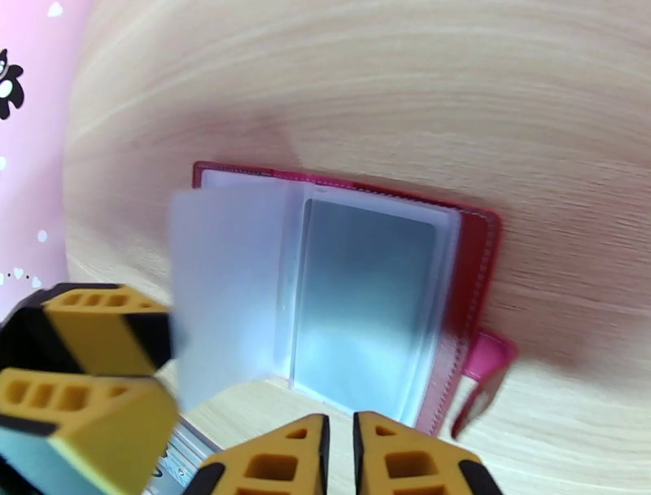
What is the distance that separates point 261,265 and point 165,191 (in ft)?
0.389

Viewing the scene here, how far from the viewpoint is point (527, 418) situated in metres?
0.108

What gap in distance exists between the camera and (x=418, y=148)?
116mm

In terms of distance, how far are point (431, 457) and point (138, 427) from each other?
0.248 ft

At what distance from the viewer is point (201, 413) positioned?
24.0 cm

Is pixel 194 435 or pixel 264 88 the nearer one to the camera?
pixel 264 88

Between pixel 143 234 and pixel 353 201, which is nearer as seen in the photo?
pixel 353 201

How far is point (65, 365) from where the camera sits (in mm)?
105

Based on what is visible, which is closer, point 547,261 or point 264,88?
point 547,261

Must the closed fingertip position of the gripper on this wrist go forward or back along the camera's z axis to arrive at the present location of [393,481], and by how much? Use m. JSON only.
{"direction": "back", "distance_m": 0.032}

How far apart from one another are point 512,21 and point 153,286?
0.281 metres

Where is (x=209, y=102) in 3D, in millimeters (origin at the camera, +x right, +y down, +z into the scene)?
(-74, -89, 172)

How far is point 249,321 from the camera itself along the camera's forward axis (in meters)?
0.146

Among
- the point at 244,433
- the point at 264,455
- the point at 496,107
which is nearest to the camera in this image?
the point at 264,455

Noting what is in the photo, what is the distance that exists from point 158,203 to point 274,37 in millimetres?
143

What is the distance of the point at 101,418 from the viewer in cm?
6.1

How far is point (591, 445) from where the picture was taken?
9.1cm

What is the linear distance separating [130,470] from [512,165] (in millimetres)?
149

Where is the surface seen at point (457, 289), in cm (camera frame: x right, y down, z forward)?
(4.2, 1.1, 11.3)

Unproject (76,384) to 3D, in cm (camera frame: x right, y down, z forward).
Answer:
(-7.3, 3.6, 6.8)

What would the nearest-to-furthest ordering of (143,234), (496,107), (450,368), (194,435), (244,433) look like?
(496,107)
(450,368)
(244,433)
(143,234)
(194,435)

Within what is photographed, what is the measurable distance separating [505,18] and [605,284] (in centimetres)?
9.9

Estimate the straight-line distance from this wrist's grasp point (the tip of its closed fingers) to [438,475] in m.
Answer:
0.037

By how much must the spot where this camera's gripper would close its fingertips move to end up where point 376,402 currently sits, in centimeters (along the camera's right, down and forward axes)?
(1.4, 1.3, 4.6)

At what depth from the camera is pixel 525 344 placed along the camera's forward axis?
4.17 inches

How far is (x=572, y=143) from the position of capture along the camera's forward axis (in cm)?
8.6

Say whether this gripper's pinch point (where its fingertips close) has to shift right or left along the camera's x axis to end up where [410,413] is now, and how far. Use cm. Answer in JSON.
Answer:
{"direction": "right", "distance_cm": 2.8}
